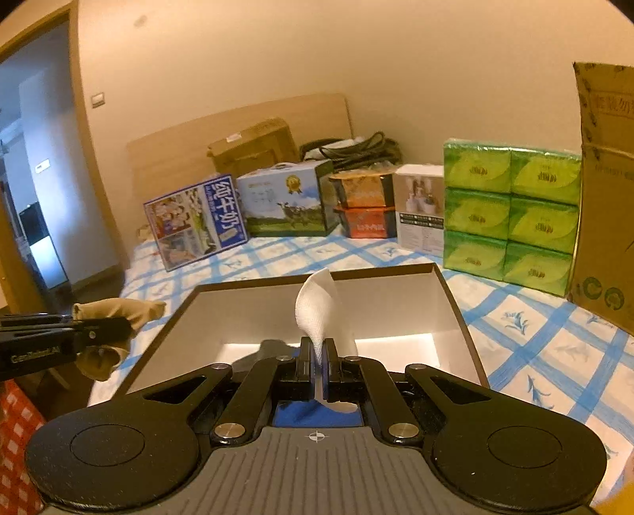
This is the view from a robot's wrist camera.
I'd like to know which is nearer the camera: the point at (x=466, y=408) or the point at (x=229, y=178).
The point at (x=466, y=408)
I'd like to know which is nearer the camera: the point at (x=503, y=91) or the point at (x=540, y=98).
The point at (x=540, y=98)
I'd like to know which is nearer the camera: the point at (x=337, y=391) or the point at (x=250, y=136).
The point at (x=337, y=391)
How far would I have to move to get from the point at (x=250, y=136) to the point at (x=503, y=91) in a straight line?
1.170 metres
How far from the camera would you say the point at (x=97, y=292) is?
2.167 metres
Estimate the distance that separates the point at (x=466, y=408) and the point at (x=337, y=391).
0.047 metres
